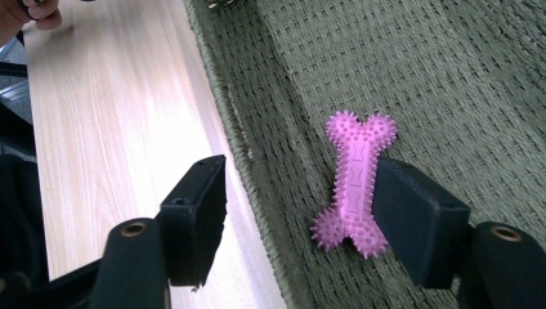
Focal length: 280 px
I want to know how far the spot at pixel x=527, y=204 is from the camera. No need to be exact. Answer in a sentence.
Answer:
It's about 22 cm away.
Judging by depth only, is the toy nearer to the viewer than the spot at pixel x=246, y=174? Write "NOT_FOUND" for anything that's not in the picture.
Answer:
no
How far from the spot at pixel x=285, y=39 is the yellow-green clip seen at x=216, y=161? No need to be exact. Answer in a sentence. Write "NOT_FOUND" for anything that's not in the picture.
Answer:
NOT_FOUND
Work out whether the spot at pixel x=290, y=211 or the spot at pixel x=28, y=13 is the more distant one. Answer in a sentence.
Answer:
The spot at pixel x=28, y=13 lies farther out.
